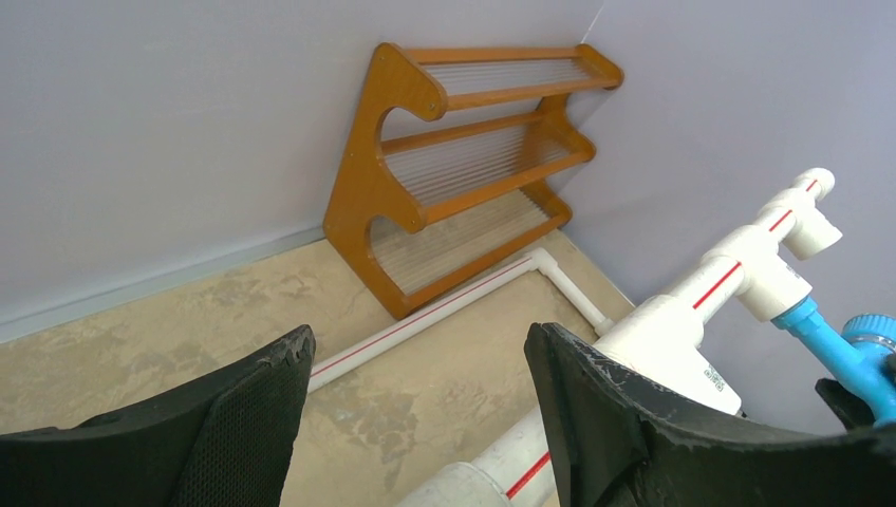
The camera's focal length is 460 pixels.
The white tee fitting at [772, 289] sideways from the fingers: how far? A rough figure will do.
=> right by 21 cm
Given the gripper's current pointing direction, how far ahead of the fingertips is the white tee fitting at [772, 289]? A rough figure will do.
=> 10 cm
